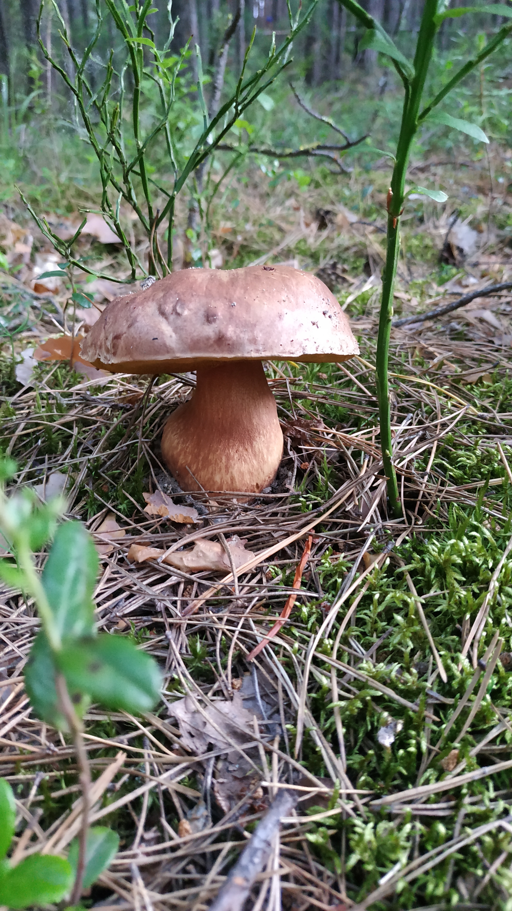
Estimate the camera's range to the green stem at (38, 594). Measure in inches. No need to be exact. Say it as you would aloud.
Four inches.
The fallen leaf at (197, 556) and the green leaf at (71, 580): which one is nearer to the camera?
The green leaf.
So how far is the green leaf at (71, 580) from the spot at pixel (322, 327) in inches? No need to be exact. Say it as you would aloud.
Six inches.
The mushroom stem at (225, 431) vs the spot at pixel (353, 740): is the first one farther from the camera? True or false?
True.
